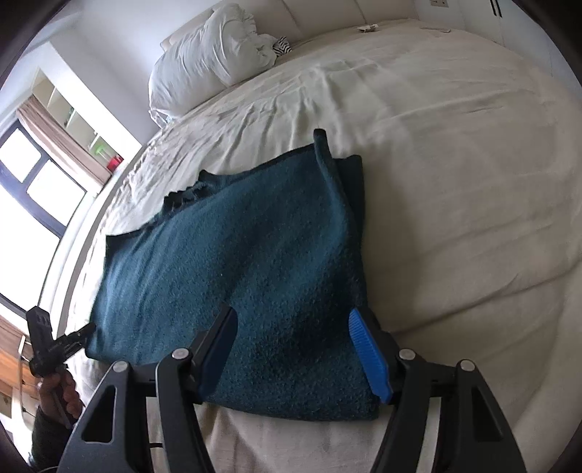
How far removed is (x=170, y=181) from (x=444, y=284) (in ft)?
1.680

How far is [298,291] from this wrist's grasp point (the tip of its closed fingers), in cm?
2.0

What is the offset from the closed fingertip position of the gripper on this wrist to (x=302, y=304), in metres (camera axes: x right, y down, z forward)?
(0.006, -0.003, 0.010)

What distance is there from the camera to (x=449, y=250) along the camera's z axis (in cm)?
12.5

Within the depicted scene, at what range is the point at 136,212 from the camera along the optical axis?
446 mm

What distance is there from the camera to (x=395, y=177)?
0.582ft

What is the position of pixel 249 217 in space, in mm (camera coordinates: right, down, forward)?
(-41, -33, 212)

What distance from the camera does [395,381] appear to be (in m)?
0.061

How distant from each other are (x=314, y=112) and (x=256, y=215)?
228 mm

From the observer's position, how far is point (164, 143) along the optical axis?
0.720 meters

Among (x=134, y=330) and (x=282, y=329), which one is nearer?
(x=282, y=329)

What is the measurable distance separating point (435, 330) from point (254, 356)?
4.68 inches

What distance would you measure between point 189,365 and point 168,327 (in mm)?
153

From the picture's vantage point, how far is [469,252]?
0.117 meters

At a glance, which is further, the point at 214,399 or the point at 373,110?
the point at 373,110

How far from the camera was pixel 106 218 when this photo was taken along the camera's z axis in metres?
0.607

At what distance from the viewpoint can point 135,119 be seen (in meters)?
1.380

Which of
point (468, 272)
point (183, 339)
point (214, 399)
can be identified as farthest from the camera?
point (183, 339)

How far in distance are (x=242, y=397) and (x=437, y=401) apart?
0.127 metres

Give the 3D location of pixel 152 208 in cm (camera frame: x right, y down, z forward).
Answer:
(-29.4, -9.1, 40.0)

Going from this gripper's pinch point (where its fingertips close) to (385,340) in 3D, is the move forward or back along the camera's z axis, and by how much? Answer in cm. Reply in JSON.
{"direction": "back", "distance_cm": 4.9}

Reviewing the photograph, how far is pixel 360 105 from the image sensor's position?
270mm

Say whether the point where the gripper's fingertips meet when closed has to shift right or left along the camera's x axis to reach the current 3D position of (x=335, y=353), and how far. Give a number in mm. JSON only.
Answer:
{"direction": "right", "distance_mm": 25}

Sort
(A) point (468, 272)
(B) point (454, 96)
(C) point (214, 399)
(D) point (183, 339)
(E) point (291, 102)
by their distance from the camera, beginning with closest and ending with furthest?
1. (A) point (468, 272)
2. (C) point (214, 399)
3. (D) point (183, 339)
4. (B) point (454, 96)
5. (E) point (291, 102)

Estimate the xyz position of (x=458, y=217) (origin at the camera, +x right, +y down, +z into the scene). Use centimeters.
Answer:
(12.4, -2.5, 13.1)

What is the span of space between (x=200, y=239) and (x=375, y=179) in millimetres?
188

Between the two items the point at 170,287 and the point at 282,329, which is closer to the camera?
the point at 282,329
